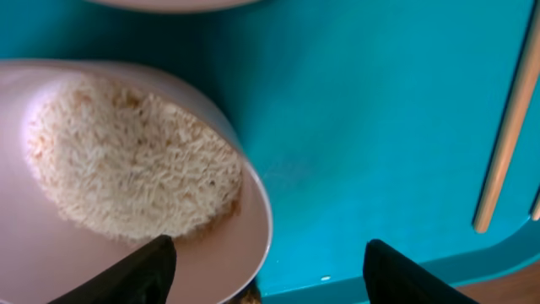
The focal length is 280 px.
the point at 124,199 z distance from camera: 12.4 cm
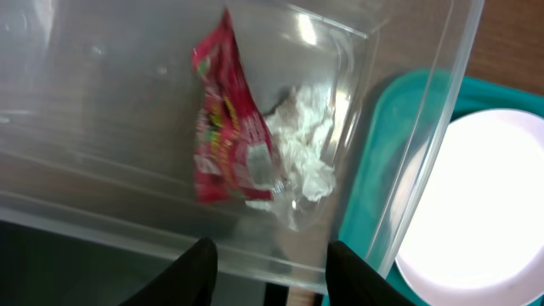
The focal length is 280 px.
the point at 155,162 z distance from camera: 22.4 cm
